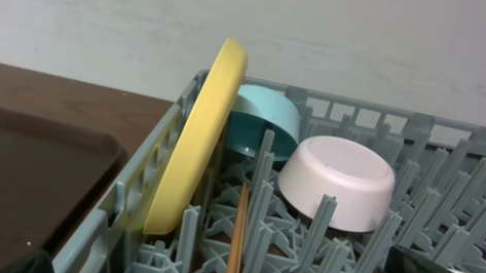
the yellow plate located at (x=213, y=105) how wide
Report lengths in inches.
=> 1.0
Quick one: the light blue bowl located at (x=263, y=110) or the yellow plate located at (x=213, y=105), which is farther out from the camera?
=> light blue bowl
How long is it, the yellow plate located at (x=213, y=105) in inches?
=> 6.3
